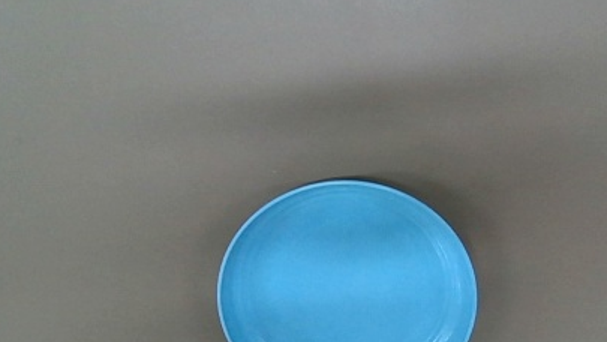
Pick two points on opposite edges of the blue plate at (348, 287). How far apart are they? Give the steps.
Actual span ~ 19.5 cm
Edge pixels: (219, 296), (475, 296)
Apparent span = 475 - 219 = 256 px
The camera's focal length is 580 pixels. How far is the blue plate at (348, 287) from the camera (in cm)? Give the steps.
Distance from the camera = focal length * actual span / apparent span = 580 * 19.5 / 256 = 44.2 cm
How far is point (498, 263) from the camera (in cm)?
45.8
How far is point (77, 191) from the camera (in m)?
0.441
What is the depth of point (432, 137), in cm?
42.9
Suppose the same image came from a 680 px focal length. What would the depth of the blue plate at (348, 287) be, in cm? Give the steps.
Distance from the camera = focal length * actual span / apparent span = 680 * 19.5 / 256 = 51.8 cm
